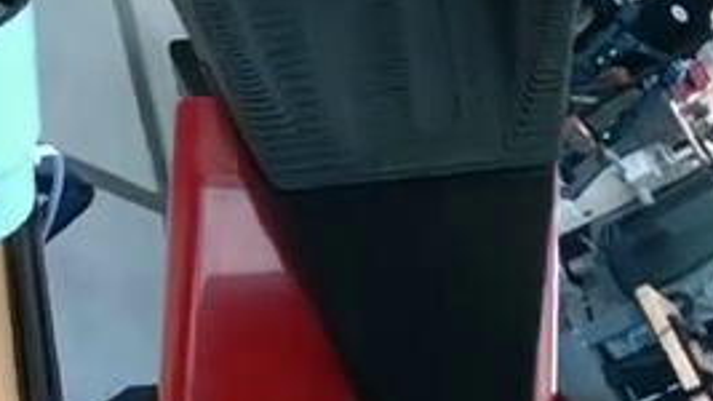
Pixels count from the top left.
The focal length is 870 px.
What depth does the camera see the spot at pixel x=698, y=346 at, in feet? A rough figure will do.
approximately 9 ft
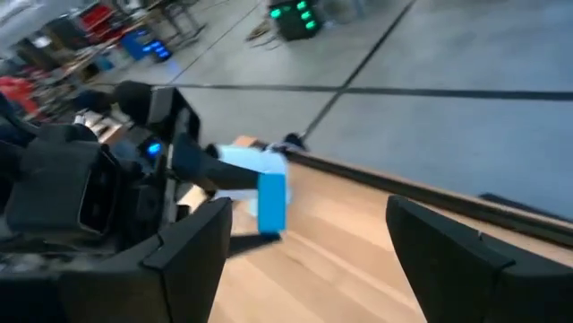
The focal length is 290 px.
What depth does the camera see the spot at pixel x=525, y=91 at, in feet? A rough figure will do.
approximately 5 ft
